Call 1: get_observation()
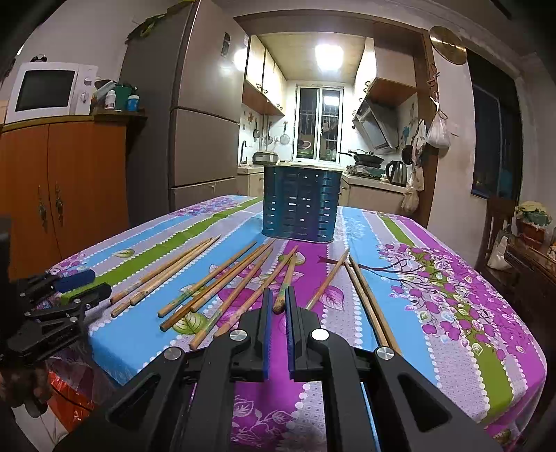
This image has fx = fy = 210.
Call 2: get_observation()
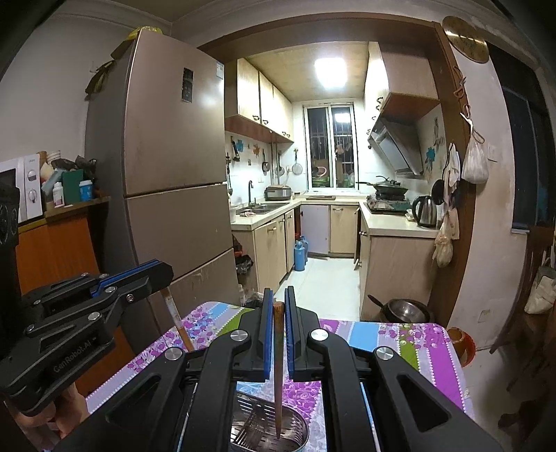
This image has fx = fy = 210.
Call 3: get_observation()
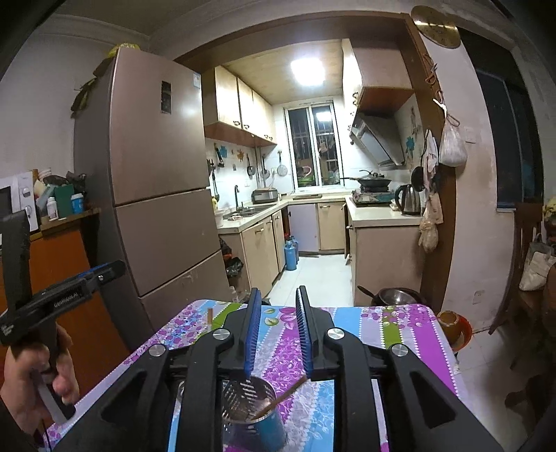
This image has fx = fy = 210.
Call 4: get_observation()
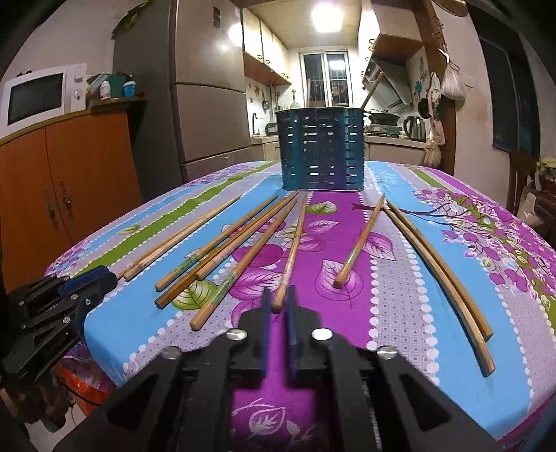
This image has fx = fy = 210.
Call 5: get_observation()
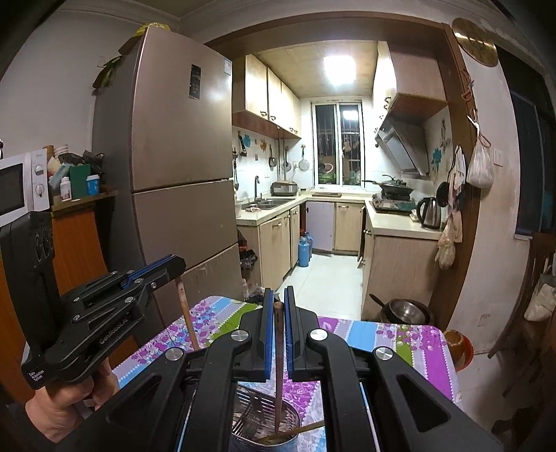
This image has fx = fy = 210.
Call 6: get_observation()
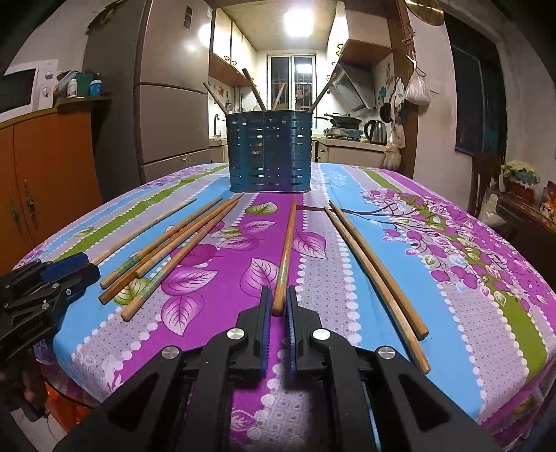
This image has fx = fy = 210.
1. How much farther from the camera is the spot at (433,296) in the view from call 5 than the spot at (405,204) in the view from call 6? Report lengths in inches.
34.6 inches
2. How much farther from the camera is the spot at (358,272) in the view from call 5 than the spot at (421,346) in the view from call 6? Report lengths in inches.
89.4 inches
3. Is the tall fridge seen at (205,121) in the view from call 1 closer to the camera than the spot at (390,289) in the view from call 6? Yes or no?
no
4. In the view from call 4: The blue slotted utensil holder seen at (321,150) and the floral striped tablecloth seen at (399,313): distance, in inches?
11.1 inches
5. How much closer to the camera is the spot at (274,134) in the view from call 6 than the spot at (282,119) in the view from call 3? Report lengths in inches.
105.5 inches
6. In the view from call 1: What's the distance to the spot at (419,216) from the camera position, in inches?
50.0 inches
